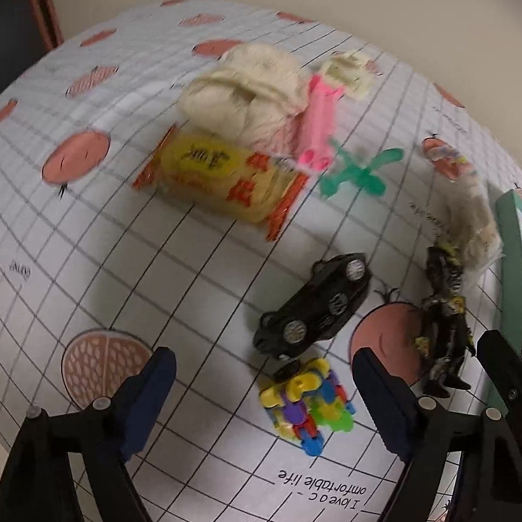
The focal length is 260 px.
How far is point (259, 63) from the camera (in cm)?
15.9
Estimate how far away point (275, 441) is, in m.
0.129
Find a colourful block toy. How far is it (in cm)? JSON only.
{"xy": [310, 400], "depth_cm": 10.6}
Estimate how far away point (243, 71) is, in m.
0.134
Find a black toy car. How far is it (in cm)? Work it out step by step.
Position in the image: (324, 304)
Opposite edges: (299, 290), (338, 330)
Size in pixels = sqrt((338 - 299)^2 + (330 - 290)^2) = 56 px
Physical size: about 2.8 cm
Depth = focal length * physical size / size in pixels = 260 * 2.8 / 56 = 13.0 cm
